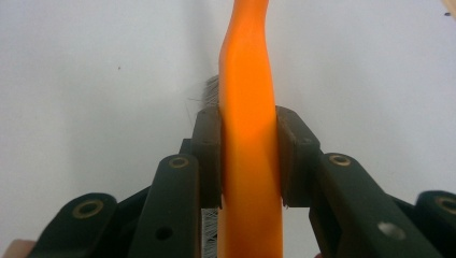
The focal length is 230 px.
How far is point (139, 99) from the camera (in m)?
0.163
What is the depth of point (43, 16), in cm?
17.6
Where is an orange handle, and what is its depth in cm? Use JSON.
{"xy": [251, 212], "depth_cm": 8.2}
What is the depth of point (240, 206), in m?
0.083
